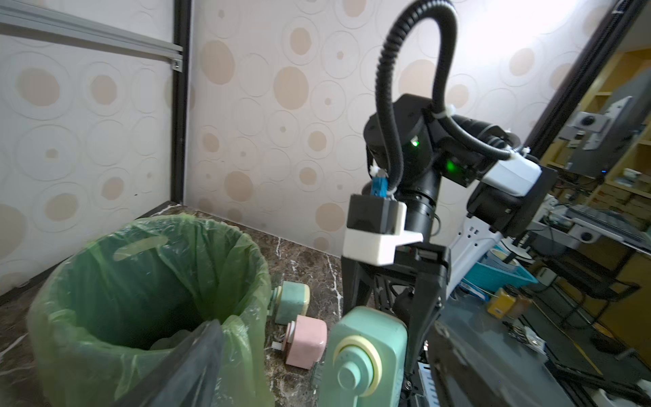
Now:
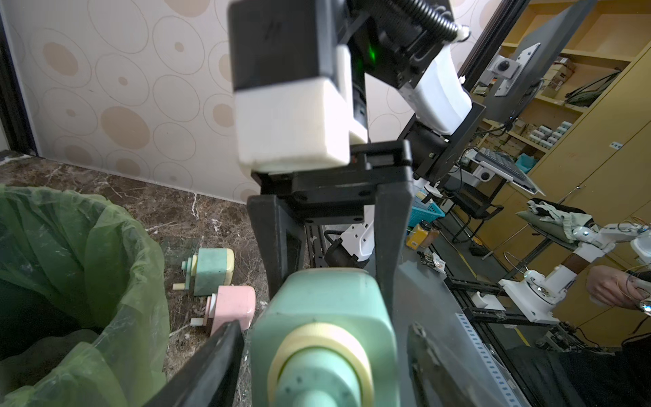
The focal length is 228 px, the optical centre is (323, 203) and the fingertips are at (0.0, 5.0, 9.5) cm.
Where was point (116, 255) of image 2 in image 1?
[240, 270]
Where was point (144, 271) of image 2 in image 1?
[265, 277]
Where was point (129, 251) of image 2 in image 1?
[252, 265]
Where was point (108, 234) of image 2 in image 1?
[240, 253]
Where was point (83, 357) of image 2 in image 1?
[235, 322]
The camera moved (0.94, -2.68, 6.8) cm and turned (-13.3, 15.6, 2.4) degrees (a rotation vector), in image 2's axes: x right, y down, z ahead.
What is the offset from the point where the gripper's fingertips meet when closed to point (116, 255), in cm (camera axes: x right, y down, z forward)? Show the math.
In image 1: (240, 270)
Lens distortion: small
Corrected for the turn = (240, 270) rotated by (13.3, -15.6, -2.4) degrees = (168, 226)
Shift in x = 168 - 116 = 52 px
Pixels from centre = 168 - 323 = -155 px
Depth = (focal length * move right - pixels from centre * move ahead) / shift = (228 * 0.94 - (-155) * 6.8) / 52 = (214.32 - (-1054)) / 52 = 1268.32 / 52 = 24.4 cm
Right of the camera: about -22.2 cm
Down from the camera: about 5.2 cm
Offset = (right, down, depth) - fingertips = (-22.2, 5.2, 24.4) - (0.0, 5.0, 9.5) = (-22.2, 0.2, 14.9) cm
Is that point where the fingertips would close? no
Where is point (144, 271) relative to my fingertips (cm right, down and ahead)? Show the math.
In image 1: (265, 277)
Lens distortion: small
Corrected for the turn = (265, 277) rotated by (13.3, -15.6, -2.4) degrees = (199, 230)
Shift in x = 199 - 144 = 55 px
Pixels from centre = 199 - 323 = -124 px
Depth = (focal length * move right - pixels from centre * move ahead) / shift = (228 * 0.94 - (-124) * 6.8) / 55 = (214.32 - (-843.2)) / 55 = 1057.52 / 55 = 19.2 cm
Right of the camera: about -15.1 cm
Down from the camera: about 5.4 cm
Offset = (right, down, depth) - fingertips = (-15.1, 5.4, 19.2) - (0.0, 5.0, 9.5) = (-15.1, 0.4, 9.7) cm
Is that point where the fingertips would close? no
